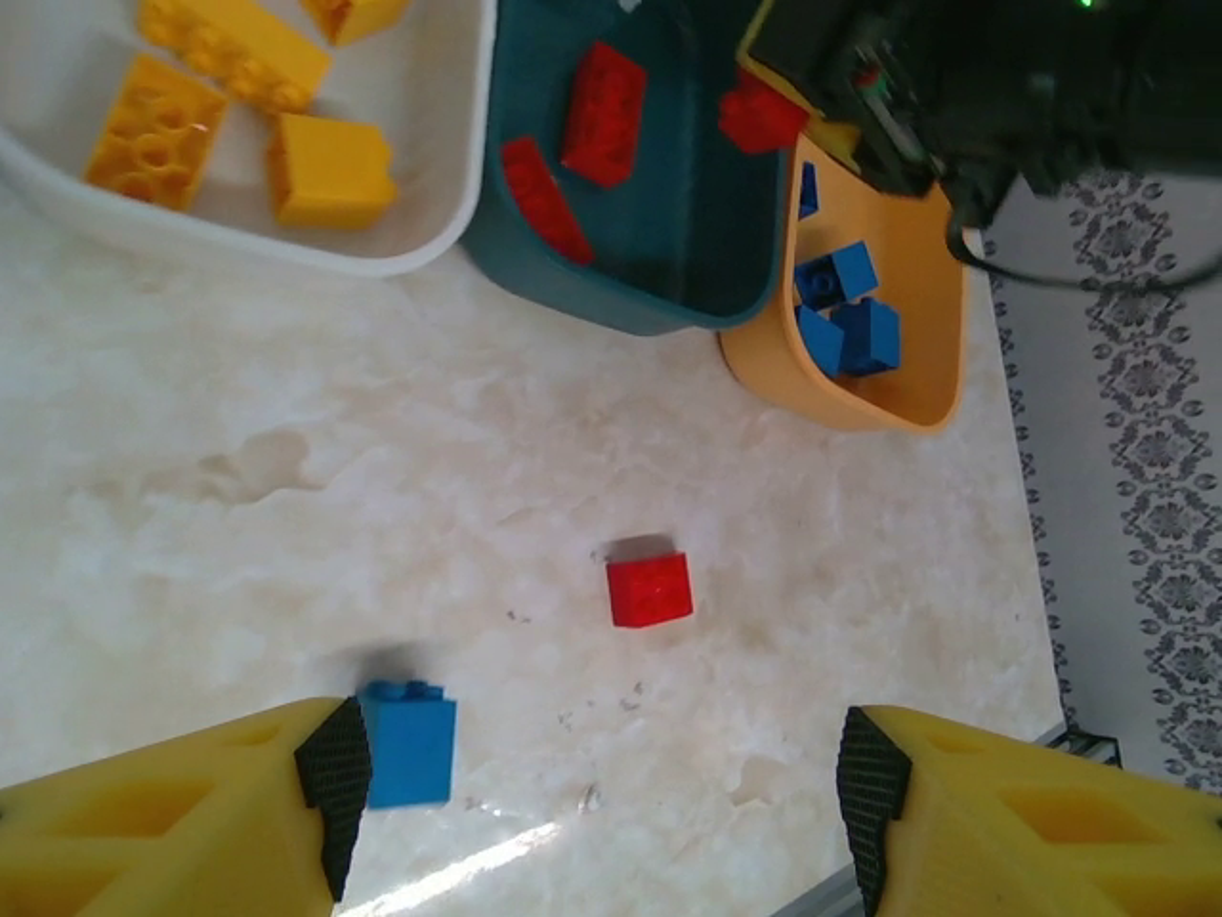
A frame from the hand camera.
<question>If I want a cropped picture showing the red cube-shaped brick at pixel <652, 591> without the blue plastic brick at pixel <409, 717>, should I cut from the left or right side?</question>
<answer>Left.</answer>
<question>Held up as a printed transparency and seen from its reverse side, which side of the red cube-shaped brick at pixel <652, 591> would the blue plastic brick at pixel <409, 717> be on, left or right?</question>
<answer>Right.</answer>
